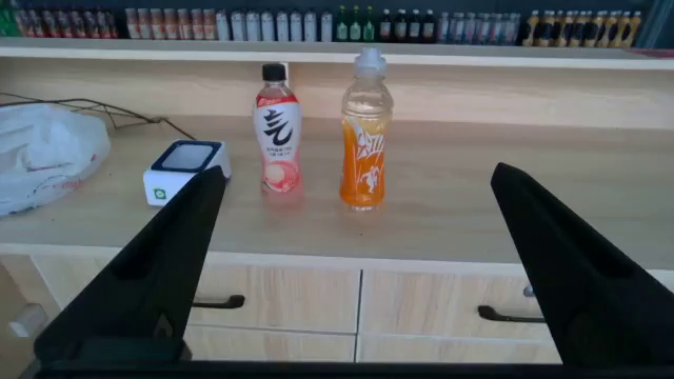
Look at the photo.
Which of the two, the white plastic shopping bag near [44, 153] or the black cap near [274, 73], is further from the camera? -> It would be the white plastic shopping bag.
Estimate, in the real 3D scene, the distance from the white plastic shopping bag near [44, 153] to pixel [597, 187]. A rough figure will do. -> Estimated: 85 cm.
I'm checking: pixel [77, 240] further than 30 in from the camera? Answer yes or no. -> no
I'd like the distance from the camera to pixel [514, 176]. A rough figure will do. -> It's about 11 cm away.
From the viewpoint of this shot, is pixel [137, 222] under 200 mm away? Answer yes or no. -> no
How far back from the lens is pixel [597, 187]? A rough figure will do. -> It's 54 cm away.
